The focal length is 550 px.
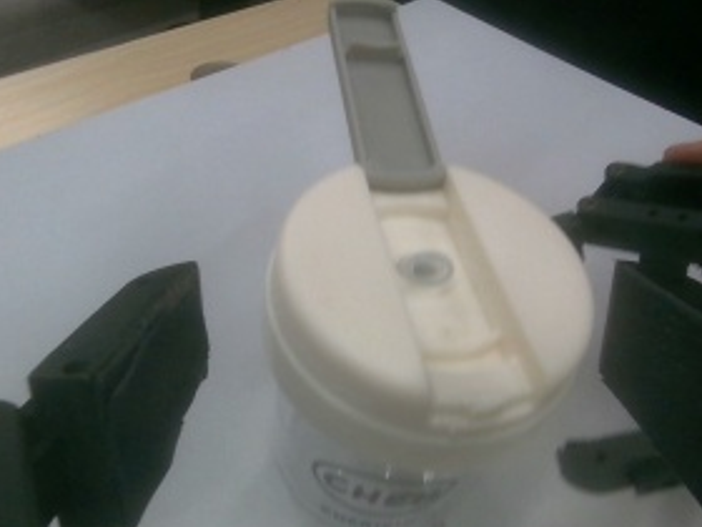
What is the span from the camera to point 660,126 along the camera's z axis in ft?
1.416

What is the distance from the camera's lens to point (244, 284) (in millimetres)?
265

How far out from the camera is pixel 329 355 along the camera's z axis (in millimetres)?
115

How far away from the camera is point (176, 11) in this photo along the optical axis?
6.114 feet

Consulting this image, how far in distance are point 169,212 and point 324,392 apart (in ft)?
0.658

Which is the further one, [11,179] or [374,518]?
[11,179]

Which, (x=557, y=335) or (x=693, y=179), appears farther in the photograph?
(x=693, y=179)

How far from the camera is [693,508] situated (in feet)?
0.737

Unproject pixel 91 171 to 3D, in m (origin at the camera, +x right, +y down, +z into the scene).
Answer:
(-0.144, -0.051, 0.300)

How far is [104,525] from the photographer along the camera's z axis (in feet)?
0.220

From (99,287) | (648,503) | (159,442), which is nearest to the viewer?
(159,442)

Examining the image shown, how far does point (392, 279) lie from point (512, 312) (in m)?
0.029

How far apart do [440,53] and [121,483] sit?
0.456 meters

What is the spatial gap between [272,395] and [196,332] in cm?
14.5

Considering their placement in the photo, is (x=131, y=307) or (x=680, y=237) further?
(x=680, y=237)

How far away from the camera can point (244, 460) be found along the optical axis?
0.687 feet

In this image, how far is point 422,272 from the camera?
135mm

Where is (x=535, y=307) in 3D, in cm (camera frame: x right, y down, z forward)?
(4.3, 1.0, 12.7)

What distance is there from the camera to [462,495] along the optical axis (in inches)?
8.40

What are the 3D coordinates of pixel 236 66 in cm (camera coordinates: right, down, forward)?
(-9.1, -15.8, 43.5)

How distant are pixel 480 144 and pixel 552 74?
0.146m

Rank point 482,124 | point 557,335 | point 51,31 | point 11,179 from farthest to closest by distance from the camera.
1. point 51,31
2. point 482,124
3. point 11,179
4. point 557,335

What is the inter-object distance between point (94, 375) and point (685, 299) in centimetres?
8.0
